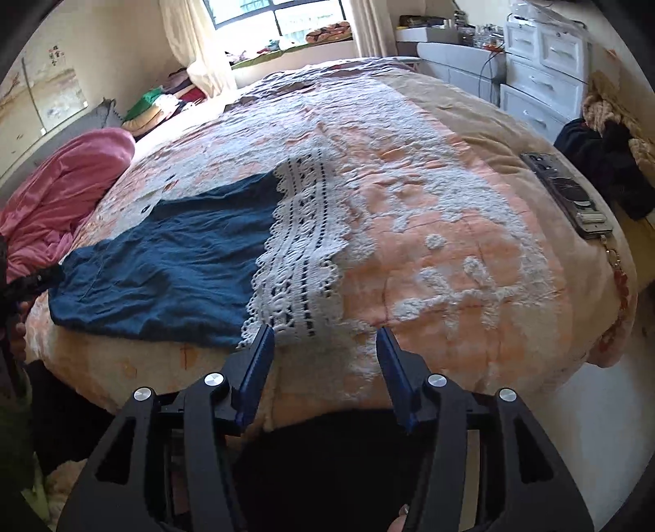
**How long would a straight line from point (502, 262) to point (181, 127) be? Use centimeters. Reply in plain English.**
Between point (502, 262) and point (181, 127), the distance is 135.2 cm.

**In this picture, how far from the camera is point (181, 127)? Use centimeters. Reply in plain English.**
The distance between the lens and point (181, 127) is 94.8 cm.

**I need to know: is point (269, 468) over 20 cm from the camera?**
No

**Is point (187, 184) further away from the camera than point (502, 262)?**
Yes

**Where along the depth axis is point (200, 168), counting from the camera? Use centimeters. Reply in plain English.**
The distance from the camera to point (200, 168) comes out to 41.4 cm.

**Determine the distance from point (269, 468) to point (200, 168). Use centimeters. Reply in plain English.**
A straight line from point (269, 468) to point (200, 168) would be 48.1 cm long.

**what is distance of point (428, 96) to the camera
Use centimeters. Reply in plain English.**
In camera coordinates, point (428, 96) has a depth of 40.4 cm.

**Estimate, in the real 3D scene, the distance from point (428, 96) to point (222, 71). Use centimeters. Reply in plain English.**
A string stretched from point (428, 96) to point (222, 71) would measure 258.5 cm.

